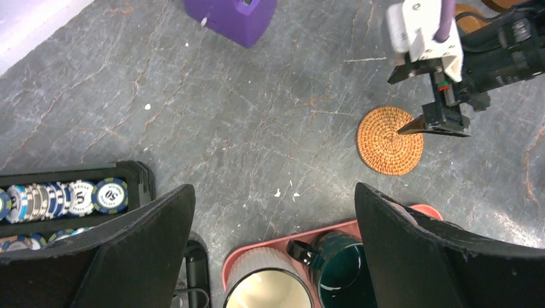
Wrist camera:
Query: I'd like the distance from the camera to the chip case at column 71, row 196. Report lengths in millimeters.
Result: 301 mm
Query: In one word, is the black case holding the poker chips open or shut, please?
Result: Open
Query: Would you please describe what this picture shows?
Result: A grey speckled surface holds a black case of poker chips, a round woven coaster, mugs in a reddish tray and a purple object, with another robot gripper at the upper right.
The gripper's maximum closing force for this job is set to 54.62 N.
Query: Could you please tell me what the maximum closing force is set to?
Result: The maximum closing force is set to 54.62 N.
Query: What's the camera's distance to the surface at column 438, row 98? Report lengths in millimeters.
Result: 241 mm
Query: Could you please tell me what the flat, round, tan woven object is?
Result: A woven coaster
